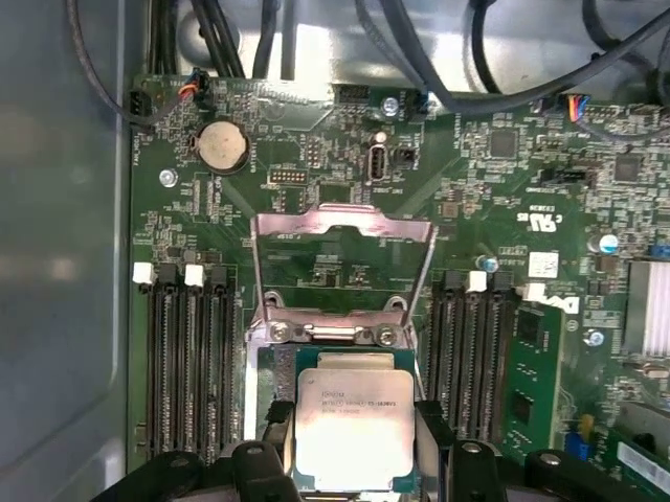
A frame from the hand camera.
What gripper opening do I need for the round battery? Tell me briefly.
Just about 2.3cm.

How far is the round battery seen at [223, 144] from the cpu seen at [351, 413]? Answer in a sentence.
I'd say 11.8cm.

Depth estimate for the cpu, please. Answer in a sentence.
The depth is 14.9cm.

